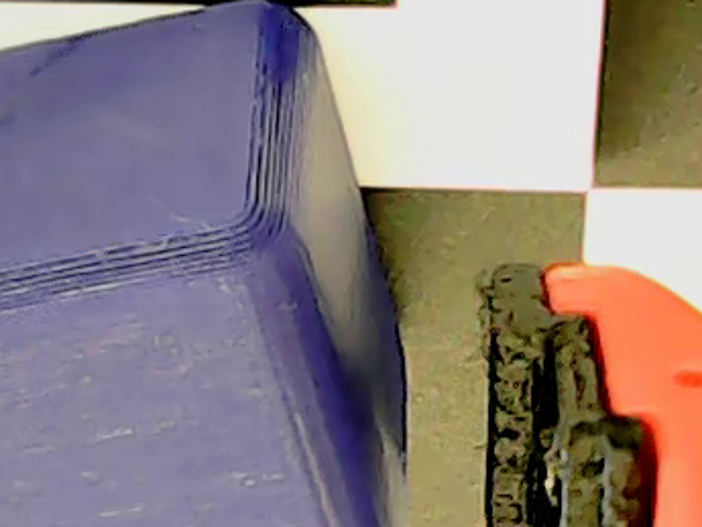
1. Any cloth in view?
No.
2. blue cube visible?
Yes.
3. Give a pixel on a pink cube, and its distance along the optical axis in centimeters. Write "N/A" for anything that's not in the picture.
N/A
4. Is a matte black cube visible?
No.
